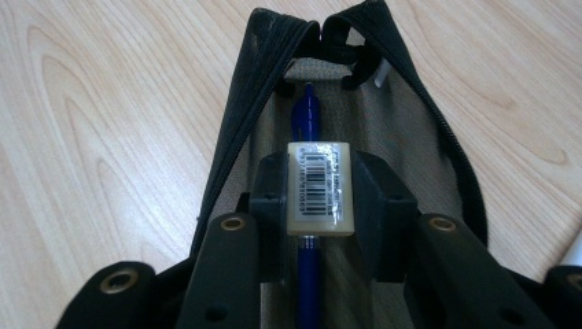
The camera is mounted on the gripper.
The surface at (x=385, y=37) vs the surface at (x=151, y=113), which is nearer the lens? Answer in a sentence.
Looking at the surface at (x=385, y=37) and the surface at (x=151, y=113), what sits nearer the lens is the surface at (x=385, y=37).
please estimate depth for the surface at (x=439, y=61)
Tell me briefly.
The depth of the surface at (x=439, y=61) is 7.4 in.
Distance from camera to the surface at (x=76, y=233): does it exceed 2.7 in? Yes or no?
Yes
please estimate depth for the surface at (x=566, y=58)
Answer in a sentence.
From where the picture was taken, the surface at (x=566, y=58) is about 7.3 in away.
